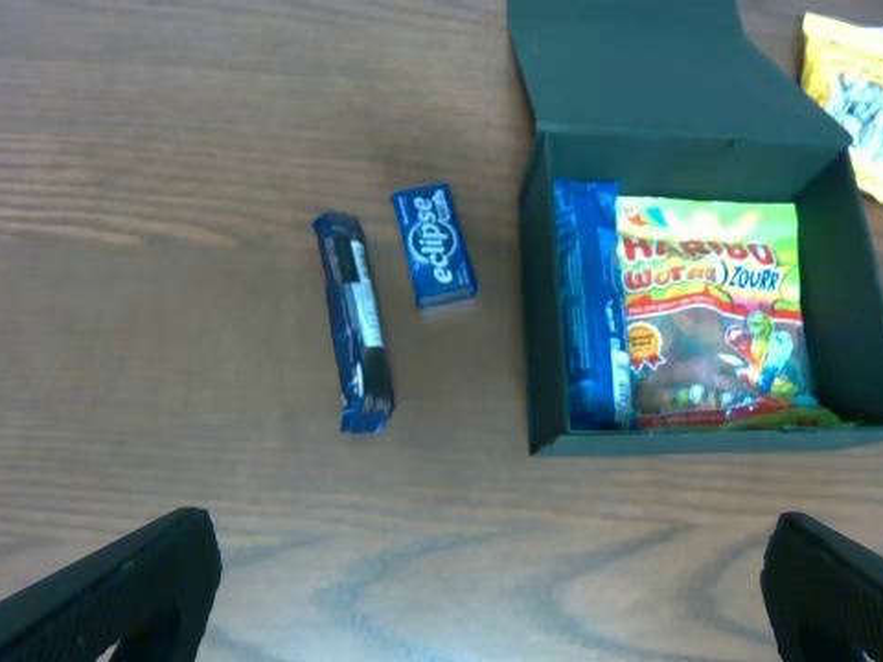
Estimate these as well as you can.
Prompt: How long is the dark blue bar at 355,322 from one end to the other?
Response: 14.1 centimeters

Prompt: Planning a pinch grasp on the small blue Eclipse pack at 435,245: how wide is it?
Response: 3.7 centimeters

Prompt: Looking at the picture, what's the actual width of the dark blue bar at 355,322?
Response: 2.8 centimeters

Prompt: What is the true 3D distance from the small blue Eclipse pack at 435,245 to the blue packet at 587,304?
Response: 10.3 centimeters

